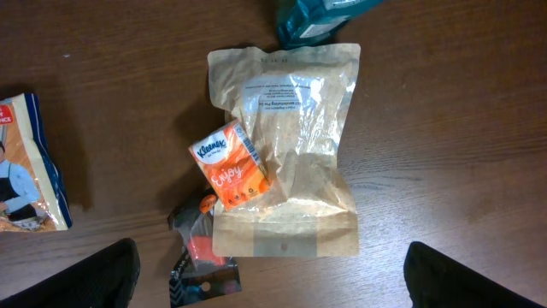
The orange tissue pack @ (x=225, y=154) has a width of 2.1 in.
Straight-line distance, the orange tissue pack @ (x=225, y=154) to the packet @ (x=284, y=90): 3.2 in.
